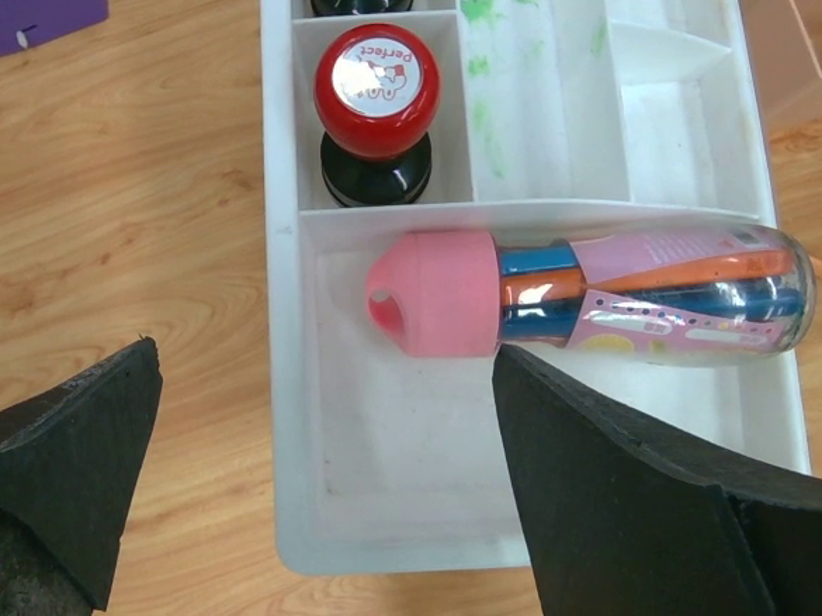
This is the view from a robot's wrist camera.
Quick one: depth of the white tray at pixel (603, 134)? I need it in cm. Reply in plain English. The distance from the camera to the white tray at pixel (603, 134) is 20.9 cm.
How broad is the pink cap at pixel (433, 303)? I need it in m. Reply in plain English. The true width of the pink cap at pixel (433, 303) is 0.043 m.
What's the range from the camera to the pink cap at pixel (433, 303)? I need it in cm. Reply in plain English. The pink cap at pixel (433, 303) sits 18.7 cm from the camera.
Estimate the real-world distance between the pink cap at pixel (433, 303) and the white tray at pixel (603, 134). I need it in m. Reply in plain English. The distance from the pink cap at pixel (433, 303) to the white tray at pixel (603, 134) is 0.088 m.
